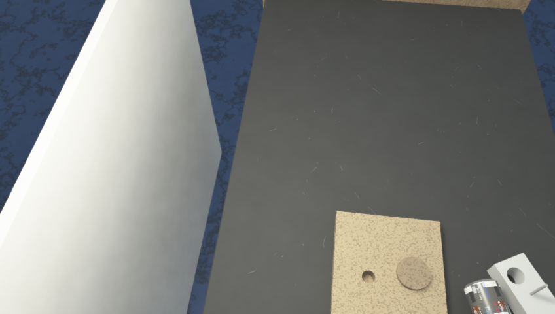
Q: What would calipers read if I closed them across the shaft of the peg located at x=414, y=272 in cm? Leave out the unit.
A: 5.4
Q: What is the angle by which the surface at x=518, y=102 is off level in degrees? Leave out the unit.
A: 0
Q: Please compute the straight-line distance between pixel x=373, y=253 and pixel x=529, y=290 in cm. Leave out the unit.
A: 24.3
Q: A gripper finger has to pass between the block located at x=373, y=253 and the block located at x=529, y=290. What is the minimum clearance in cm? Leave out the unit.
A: 7.9
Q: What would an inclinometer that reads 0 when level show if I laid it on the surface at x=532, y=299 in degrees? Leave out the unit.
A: 0
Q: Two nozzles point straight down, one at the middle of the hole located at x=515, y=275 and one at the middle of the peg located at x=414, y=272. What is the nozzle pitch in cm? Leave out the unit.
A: 16.0
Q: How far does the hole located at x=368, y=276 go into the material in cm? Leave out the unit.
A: 2.0
